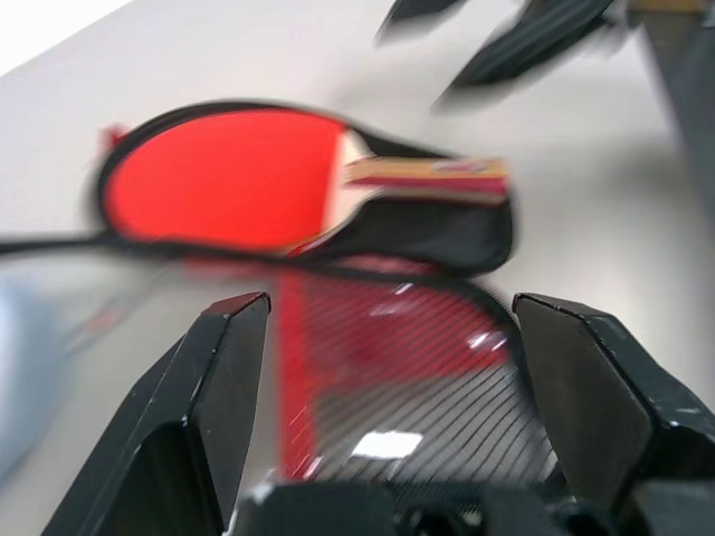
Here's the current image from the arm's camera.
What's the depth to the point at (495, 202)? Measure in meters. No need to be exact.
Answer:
0.28
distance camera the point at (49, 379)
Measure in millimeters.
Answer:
213
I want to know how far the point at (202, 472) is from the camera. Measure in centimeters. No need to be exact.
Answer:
6
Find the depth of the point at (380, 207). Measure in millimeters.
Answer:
278
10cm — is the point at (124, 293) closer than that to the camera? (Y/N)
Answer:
N
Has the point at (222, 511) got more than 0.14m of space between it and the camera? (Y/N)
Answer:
N
